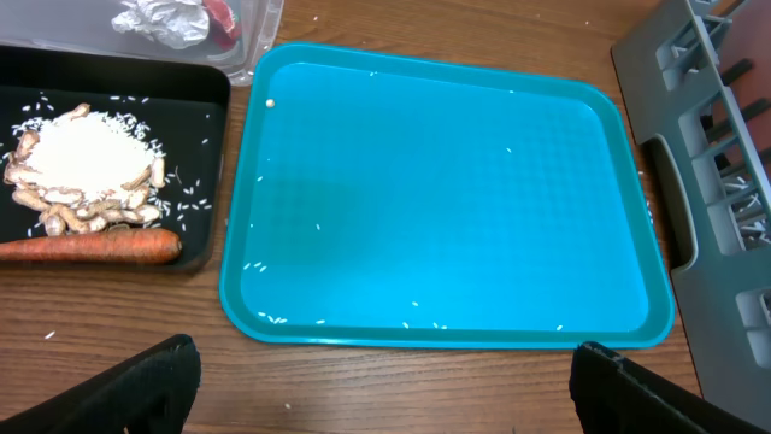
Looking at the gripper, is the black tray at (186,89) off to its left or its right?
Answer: left
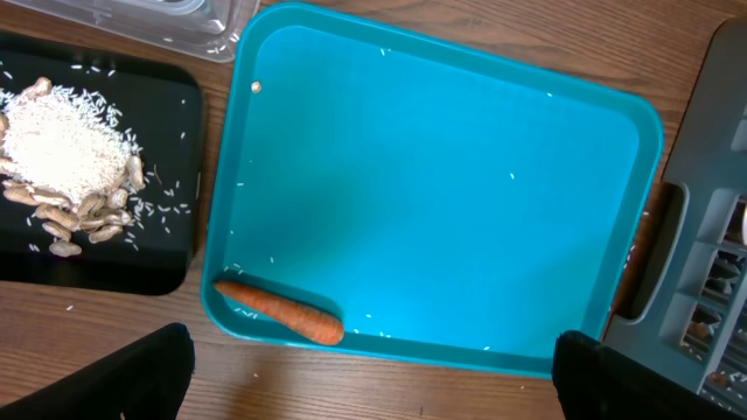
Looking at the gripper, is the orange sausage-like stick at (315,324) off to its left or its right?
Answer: left
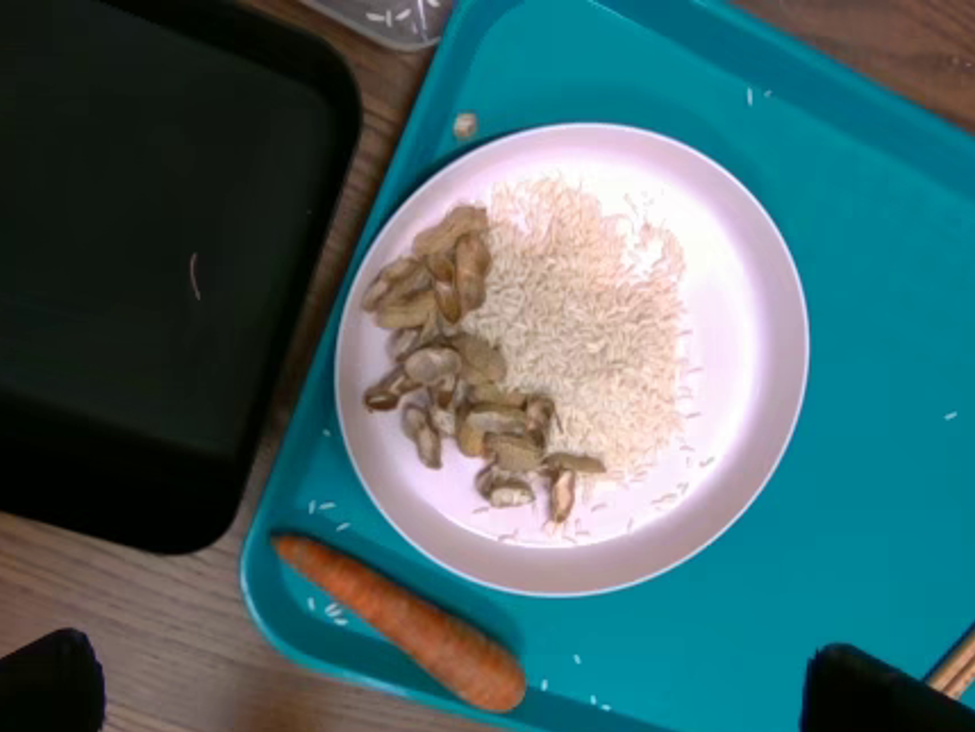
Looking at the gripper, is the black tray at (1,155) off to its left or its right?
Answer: left
